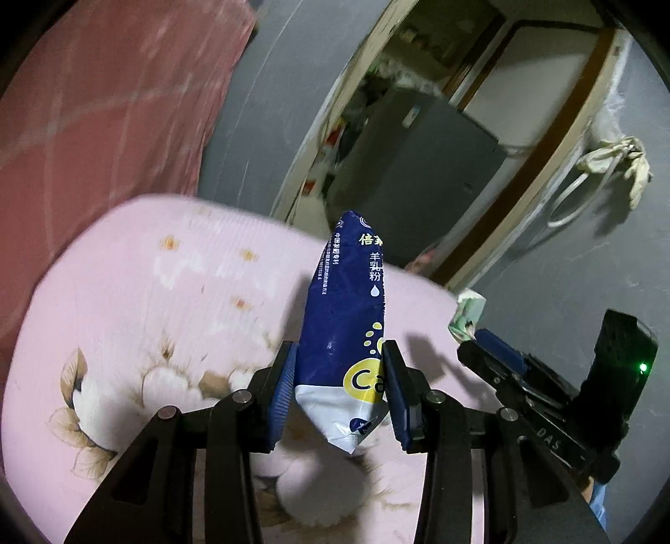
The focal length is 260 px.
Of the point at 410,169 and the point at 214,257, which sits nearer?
the point at 214,257

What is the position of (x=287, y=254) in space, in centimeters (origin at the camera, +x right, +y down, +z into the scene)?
(-4.7, -2.6, 24.5)

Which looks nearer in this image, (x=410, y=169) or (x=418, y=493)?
(x=418, y=493)

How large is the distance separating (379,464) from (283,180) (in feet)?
1.981

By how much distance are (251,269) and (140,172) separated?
197 mm

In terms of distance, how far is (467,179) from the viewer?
39.45 inches

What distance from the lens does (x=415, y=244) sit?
4.071 feet

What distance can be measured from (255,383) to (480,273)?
0.982m

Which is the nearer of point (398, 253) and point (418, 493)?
point (418, 493)

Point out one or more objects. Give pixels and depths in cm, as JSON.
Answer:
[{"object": "pink cloth", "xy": [126, 293], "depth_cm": 13.0}, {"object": "dark blue packet", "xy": [346, 318], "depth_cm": 13.3}]

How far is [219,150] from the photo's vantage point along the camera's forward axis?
1.622 feet

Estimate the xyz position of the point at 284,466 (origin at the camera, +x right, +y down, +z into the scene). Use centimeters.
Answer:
(-2.8, 10.1, 11.1)

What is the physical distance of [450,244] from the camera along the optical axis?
1.179m

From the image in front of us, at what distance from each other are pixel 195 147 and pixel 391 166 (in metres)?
0.774

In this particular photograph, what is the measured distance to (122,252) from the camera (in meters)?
0.147

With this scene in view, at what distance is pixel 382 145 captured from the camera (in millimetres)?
1026

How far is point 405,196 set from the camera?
1.036 m

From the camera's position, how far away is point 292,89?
42.4 cm
